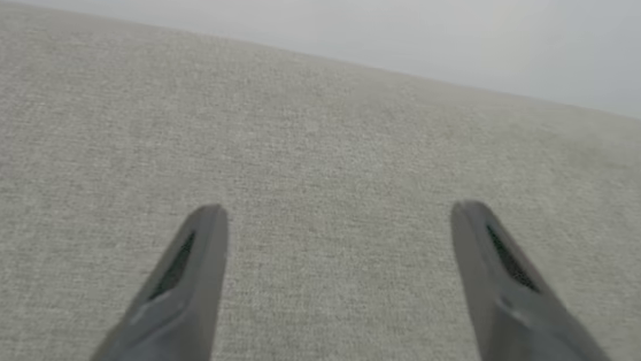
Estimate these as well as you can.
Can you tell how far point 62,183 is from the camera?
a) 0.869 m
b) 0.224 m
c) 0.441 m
b

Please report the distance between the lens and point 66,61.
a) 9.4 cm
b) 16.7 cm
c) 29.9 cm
c

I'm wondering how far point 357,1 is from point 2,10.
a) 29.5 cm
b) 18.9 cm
a

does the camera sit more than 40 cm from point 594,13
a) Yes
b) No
a

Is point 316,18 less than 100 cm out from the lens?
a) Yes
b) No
a

